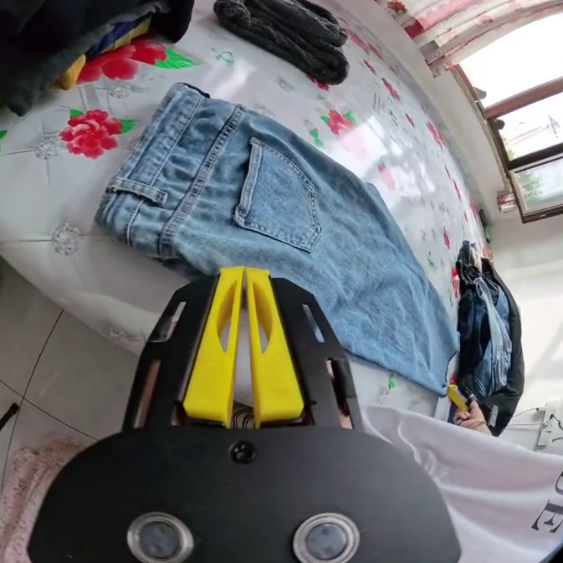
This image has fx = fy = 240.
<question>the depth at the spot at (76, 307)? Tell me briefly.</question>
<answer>Approximately 217 millimeters.</answer>
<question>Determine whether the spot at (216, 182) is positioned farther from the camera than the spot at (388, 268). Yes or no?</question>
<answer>no</answer>
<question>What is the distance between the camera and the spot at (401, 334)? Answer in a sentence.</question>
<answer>That's 564 millimeters.</answer>
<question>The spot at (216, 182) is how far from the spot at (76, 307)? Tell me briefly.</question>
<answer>Best guess: 238 millimeters.</answer>
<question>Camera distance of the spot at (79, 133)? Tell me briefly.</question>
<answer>Estimated at 207 millimeters.</answer>
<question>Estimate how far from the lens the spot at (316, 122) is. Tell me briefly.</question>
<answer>Roughly 507 millimeters.</answer>
